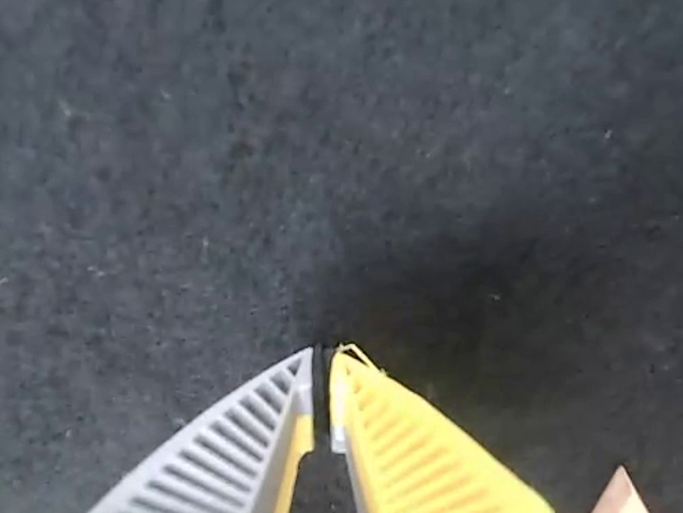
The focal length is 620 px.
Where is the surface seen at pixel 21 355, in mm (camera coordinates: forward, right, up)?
(118, -60, -18)

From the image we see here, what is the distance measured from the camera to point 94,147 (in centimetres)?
10.0

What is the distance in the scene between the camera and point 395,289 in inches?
4.29

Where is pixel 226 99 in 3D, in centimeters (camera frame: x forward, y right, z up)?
(9.6, -1.7, 2.4)

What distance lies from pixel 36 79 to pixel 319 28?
0.141ft

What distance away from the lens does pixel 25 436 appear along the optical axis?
12.6 cm

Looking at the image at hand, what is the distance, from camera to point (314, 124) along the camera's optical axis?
9.7 cm

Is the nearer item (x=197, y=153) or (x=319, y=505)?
(x=197, y=153)

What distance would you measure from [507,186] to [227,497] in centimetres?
6.3

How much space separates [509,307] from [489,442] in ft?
0.102

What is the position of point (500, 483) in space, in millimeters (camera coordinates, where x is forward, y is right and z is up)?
(85, 22, -31)

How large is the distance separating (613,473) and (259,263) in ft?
0.275

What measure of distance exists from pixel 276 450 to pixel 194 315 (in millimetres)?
30

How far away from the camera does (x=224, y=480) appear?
0.287 ft

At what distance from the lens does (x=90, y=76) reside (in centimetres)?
9.5

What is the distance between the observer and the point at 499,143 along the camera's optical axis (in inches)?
3.82

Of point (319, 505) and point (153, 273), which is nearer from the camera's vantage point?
point (153, 273)

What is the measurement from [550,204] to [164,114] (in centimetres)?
6.2

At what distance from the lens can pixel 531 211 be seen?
0.334 ft

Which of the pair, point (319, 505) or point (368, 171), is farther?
point (319, 505)

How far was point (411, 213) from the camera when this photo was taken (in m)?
0.103
